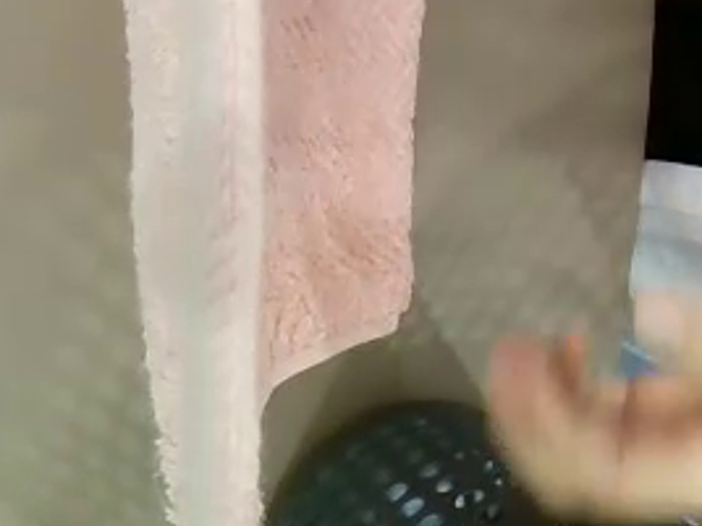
Along the camera's viewing axis, the spot at (77,108) is 45cm out.
From the viewpoint of this photo, the spot at (622,71) is 57cm away.
The depth of the spot at (100,215) is 47cm.
The estimated distance from the spot at (100,215) to the spot at (315,142) is 12cm.
The distance between the lens and the spot at (134,477) is 51cm.
From the spot at (134,477) to the spot at (417,242) it is 21cm.
The camera sees the spot at (417,242) at a depth of 54cm.
As the crow flies, the spot at (77,108) to the spot at (423,430) is 25cm.
